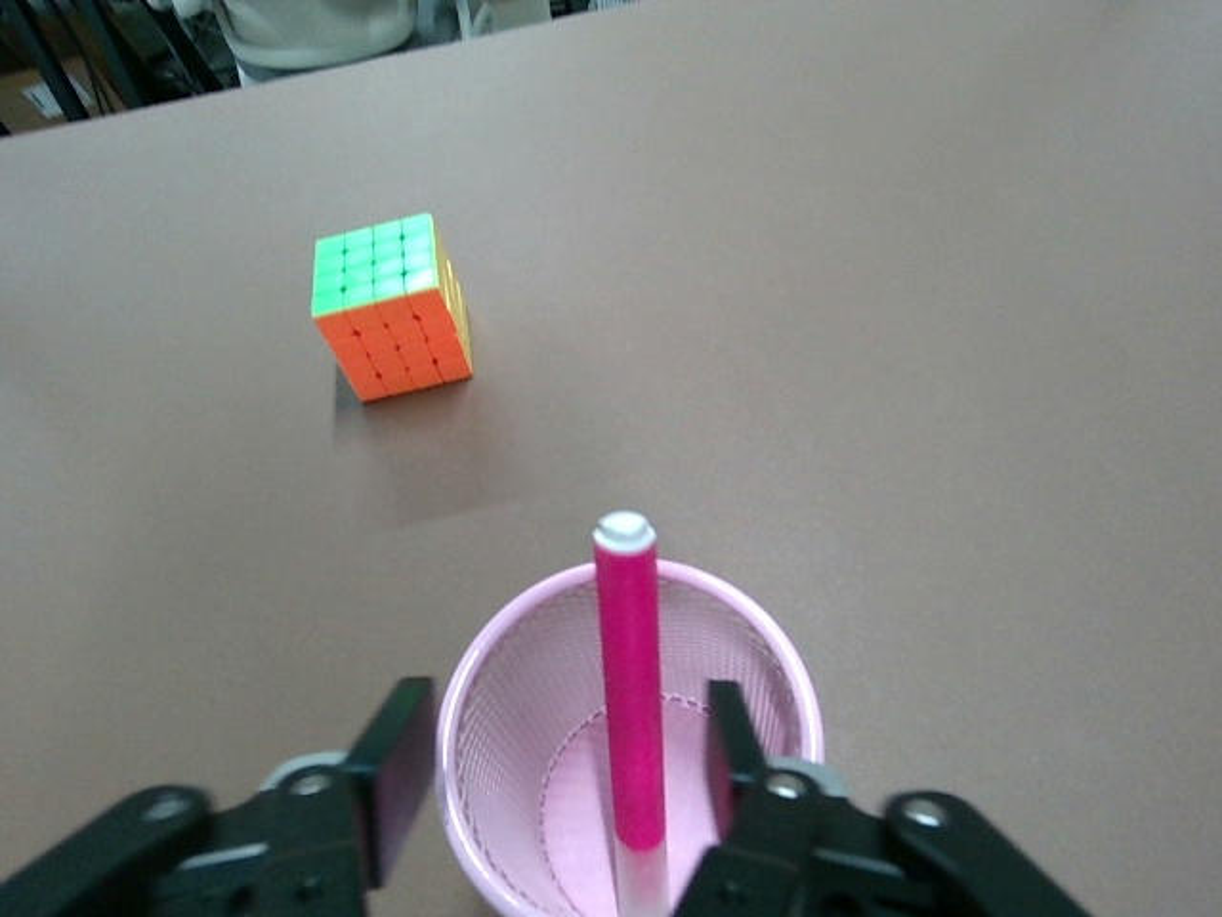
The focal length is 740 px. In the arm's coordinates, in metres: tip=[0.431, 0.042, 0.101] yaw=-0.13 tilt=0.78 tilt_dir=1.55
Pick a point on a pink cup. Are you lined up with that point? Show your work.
Pink cup: at (566, 803)
Going straight down, the gripper lands at: (605, 815)
Error right in the picture ≈ -0.018 m
Error up in the picture ≈ 0.014 m
Picture right, in the arm's axes = (cos(yaw), sin(yaw)) = (cos(-0.13), sin(-0.13)) = (0.992, -0.130)
Picture up, in the arm's axes = (-sin(yaw), cos(yaw)) = (0.130, 0.992)
Move = error right × picture right + error up × picture up = -0.018 × (0.992, -0.130) + 0.014 × (0.130, 0.992) = (-0.016, 0.016) m
New position = tip + move = (0.431, 0.042) + (-0.016, 0.016) = (0.415, 0.058) m
Length of the move = √((-0.016)² + 0.016²) = 0.023 m
Lined up (within 0.02 m)? 0.023 ≥ 0.02, so no
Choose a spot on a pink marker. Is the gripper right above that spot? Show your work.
Pink marker: at (627, 688)
Going straight down, the gripper lands at: (605, 815)
Error right in the picture ≈ 0.011 m
Error up in the picture ≈ 0.021 m
Picture right, in the arm's axes = (cos(yaw), sin(yaw)) = (cos(-0.13), sin(-0.13)) = (0.992, -0.130)
Picture up, in the arm's axes = (-sin(yaw), cos(yaw)) = (0.130, 0.992)
Move = error right × picture right + error up × picture up = 0.011 × (0.992, -0.130) + 0.021 × (0.130, 0.992) = (0.014, 0.019) m
New position = tip + move = (0.431, 0.042) + (0.014, 0.019) = (0.445, 0.061) m
Length of the move = √(0.014² + 0.019²) = 0.024 m
Lined up (within 0.02 m)? 0.024 ≥ 0.02, so no
